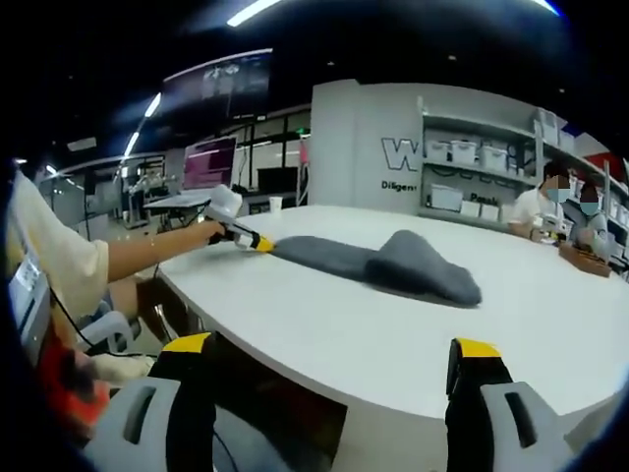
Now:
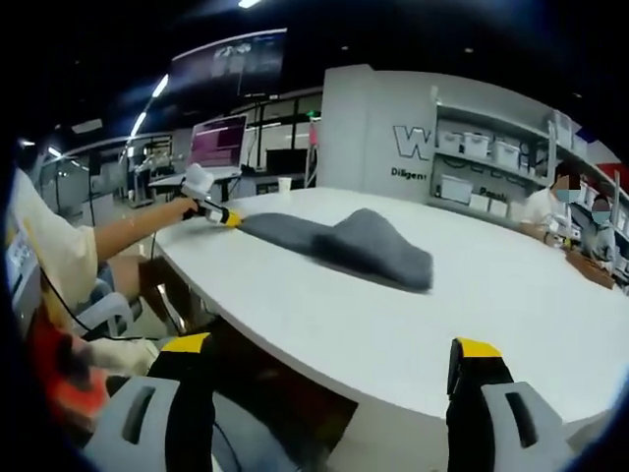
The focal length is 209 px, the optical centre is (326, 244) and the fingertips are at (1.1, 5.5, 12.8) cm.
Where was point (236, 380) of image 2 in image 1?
[236, 392]
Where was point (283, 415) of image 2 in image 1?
[282, 424]
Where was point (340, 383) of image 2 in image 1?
[338, 391]
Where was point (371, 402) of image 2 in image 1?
[366, 406]
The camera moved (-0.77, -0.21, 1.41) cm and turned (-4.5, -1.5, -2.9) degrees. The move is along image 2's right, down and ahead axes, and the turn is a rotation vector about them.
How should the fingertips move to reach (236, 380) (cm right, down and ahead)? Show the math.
Match in image 1: (236, 392)
Lens distortion: too large to triangulate
Estimated depth ≈ 25.9 cm
Right of the camera ≈ -14.4 cm
Down from the camera ≈ 21.7 cm
From the fingertips = (right, down, depth) - fingertips = (-14.4, 21.7, 25.9) - (1.1, 5.5, 12.8) = (-15.5, 16.2, 13.1) cm
Between the fingers? no
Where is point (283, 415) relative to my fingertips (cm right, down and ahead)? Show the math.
Match in image 1: (282, 424)
Lens distortion: too large to triangulate
Estimated depth ≈ 22.2 cm
Right of the camera ≈ -6.2 cm
Down from the camera ≈ 24.8 cm
From the fingertips = (right, down, depth) - fingertips = (-6.2, 24.8, 22.2) - (1.1, 5.5, 12.8) = (-7.3, 19.3, 9.4) cm
Between the fingers? no
